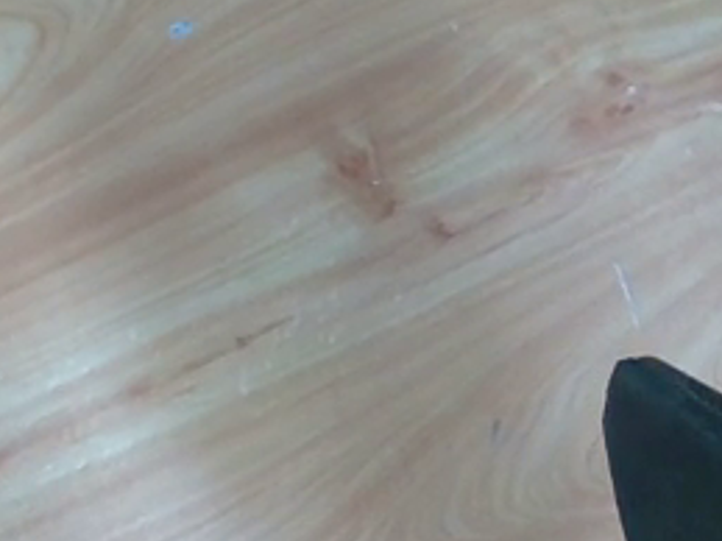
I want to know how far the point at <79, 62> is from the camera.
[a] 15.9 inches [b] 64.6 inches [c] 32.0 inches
[a] 15.9 inches
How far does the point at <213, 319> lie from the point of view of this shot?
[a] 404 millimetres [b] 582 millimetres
[a] 404 millimetres
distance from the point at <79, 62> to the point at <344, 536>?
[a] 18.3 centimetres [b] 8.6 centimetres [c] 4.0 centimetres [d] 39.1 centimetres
[a] 18.3 centimetres
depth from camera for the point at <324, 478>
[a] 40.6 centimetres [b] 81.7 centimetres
[a] 40.6 centimetres
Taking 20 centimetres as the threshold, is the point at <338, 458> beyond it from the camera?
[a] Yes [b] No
[a] Yes
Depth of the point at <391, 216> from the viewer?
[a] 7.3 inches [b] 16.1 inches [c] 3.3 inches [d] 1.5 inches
[b] 16.1 inches
